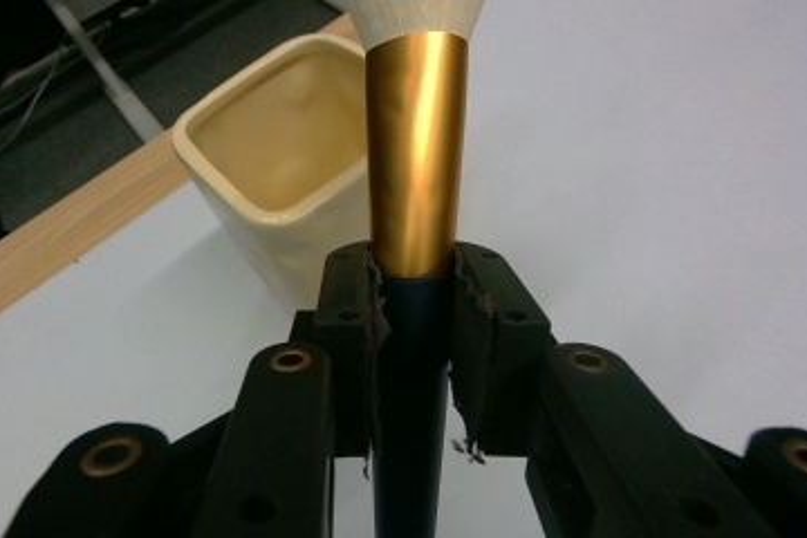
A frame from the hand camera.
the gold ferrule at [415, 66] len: 0.04 m
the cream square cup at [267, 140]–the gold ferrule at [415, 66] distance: 0.15 m
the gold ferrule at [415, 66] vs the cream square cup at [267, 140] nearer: The gold ferrule
